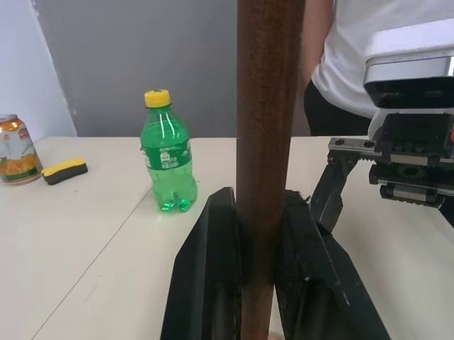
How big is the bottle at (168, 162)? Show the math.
Actual size ≈ 15.4 cm
Edge pixels: (157, 90), (175, 208)
Apparent size = √((175 − 157)² + (208 − 90)²) = 119 px
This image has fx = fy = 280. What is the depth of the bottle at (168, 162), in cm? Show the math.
Depth = focal length × actual size ÷ apparent size = 280 × 15.4 ÷ 119 = 36.2 cm
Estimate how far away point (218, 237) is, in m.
0.068
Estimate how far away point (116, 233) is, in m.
0.349
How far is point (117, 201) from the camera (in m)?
0.414
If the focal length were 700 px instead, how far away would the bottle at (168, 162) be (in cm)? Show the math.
Depth = focal length × actual size ÷ apparent size = 700 × 15.4 ÷ 119 = 90.6 cm
